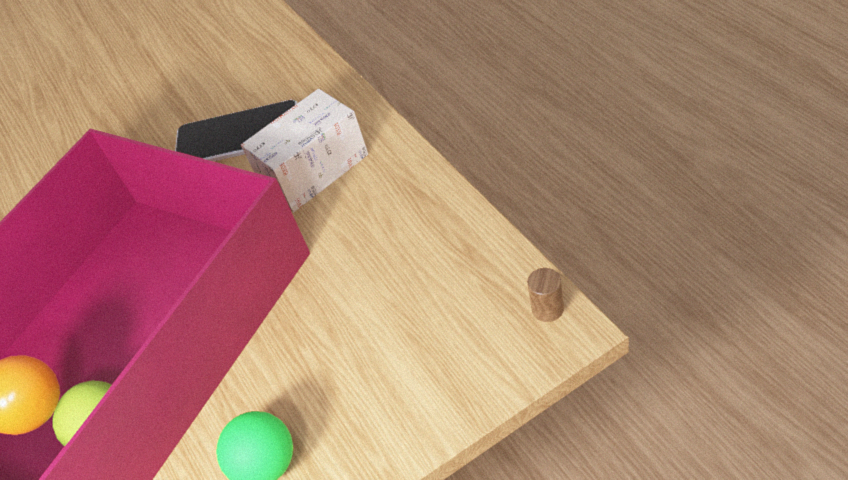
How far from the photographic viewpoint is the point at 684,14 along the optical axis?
214.2 cm

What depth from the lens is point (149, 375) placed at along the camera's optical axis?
2.514ft

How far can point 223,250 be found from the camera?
814mm

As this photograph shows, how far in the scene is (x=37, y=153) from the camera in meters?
1.156

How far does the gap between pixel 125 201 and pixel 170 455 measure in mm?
351

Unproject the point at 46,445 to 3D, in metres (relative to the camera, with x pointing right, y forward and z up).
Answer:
(-0.370, 0.850, -0.201)

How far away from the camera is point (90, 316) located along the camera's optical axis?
94.7cm

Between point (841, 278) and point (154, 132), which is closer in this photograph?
point (154, 132)

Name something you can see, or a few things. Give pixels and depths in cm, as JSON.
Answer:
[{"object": "cylinder", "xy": [545, 294], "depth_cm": 80.0}, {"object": "ball", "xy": [254, 447], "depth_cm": 73.7}]

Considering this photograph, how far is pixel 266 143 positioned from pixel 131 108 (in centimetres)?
31.3

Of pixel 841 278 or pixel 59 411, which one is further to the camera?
pixel 841 278

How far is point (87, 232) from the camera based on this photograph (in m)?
0.997

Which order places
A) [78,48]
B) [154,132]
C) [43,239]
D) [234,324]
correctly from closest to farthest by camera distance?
[234,324] → [43,239] → [154,132] → [78,48]

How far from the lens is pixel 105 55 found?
127.5cm

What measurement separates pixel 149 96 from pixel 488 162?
91.8 cm

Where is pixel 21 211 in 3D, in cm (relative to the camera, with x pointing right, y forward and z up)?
(-42.3, 91.1, 3.0)

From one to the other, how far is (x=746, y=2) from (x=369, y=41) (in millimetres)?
957

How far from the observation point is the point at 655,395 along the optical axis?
150.8 centimetres
